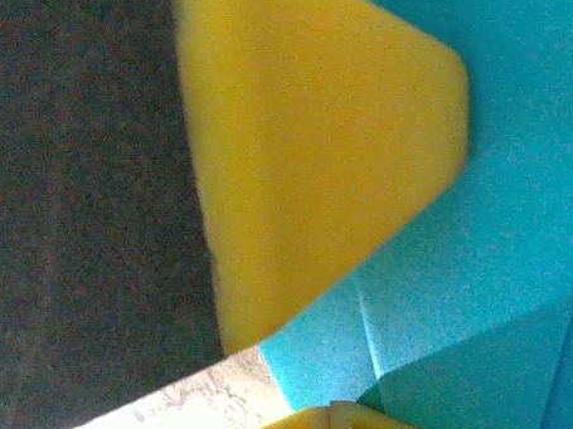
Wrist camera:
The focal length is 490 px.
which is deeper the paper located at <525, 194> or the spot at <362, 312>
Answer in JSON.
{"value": "spot at <362, 312>"}
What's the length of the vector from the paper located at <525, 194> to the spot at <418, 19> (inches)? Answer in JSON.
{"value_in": 1.1}
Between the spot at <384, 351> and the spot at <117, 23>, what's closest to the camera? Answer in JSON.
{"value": "spot at <117, 23>"}
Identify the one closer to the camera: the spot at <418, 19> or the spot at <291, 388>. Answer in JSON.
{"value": "spot at <418, 19>"}
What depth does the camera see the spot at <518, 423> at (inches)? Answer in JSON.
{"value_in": 2.5}
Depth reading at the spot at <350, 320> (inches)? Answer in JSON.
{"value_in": 3.3}
